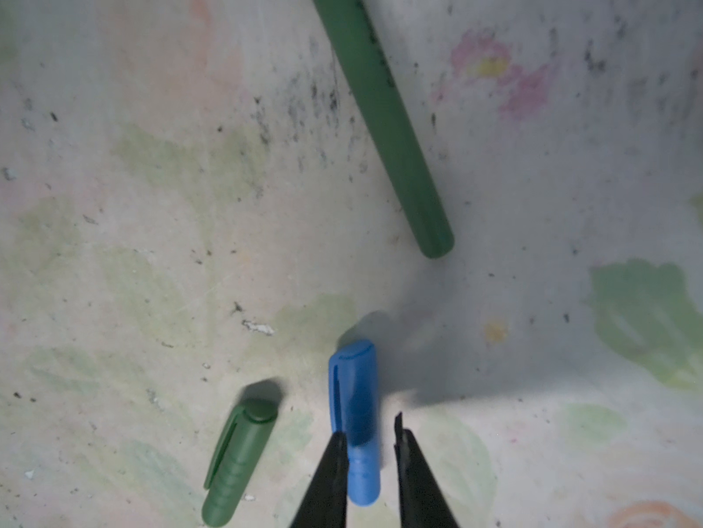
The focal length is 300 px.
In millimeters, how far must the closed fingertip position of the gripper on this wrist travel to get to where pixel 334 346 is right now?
32

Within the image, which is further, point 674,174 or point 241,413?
point 241,413

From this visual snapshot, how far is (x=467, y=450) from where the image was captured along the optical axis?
0.349 feet

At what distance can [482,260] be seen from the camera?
0.09 m

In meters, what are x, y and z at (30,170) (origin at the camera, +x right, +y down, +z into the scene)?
(-0.110, -0.030, 0.110)

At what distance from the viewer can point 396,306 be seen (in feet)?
0.32

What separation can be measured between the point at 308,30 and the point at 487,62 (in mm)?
49

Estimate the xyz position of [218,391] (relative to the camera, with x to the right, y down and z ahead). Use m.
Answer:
(-0.053, 0.047, 0.119)

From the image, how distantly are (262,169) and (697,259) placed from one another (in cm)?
13.0

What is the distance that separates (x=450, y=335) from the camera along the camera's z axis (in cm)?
9.7

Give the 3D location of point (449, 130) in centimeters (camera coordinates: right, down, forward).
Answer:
(2.8, -3.5, 8.3)

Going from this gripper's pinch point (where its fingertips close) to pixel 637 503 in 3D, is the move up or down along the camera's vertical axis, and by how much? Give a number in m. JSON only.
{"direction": "down", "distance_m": 0.028}

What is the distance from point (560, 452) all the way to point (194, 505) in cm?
15.8

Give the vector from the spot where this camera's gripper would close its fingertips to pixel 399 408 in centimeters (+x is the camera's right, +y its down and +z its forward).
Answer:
(1.3, -0.4, 1.5)

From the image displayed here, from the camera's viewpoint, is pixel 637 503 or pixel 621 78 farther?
pixel 637 503

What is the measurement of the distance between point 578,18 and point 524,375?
0.10 metres

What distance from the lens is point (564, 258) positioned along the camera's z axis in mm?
86

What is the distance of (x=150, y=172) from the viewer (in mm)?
102

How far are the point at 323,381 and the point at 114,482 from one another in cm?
12.0

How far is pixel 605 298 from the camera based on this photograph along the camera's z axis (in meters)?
0.09

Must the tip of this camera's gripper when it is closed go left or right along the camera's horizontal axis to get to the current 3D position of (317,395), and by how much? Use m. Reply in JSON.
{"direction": "left", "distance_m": 0.017}

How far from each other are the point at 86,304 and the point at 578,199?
0.17 meters

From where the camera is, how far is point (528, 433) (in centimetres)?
10.0

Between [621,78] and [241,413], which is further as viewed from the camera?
[241,413]

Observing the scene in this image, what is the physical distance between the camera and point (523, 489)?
106 millimetres
